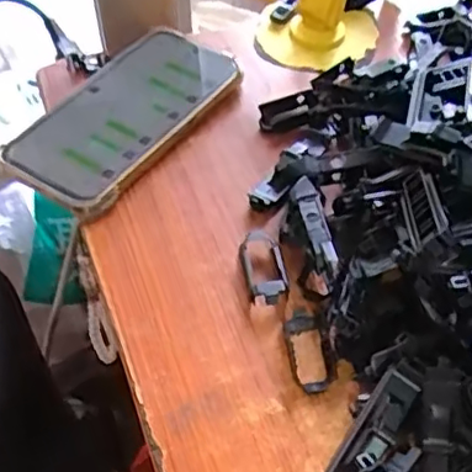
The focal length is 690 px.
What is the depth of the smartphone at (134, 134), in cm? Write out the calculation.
Edge pixels: (41, 191), (200, 44)
Real size across the line of sight ≈ 14.5 cm
Apparent size = sqrt((200 - 41)^2 + (191 - 44)^2) = 217 px
Depth = focal length * real size / apparent size = 690 * 14.5 / 217 = 46.1 cm
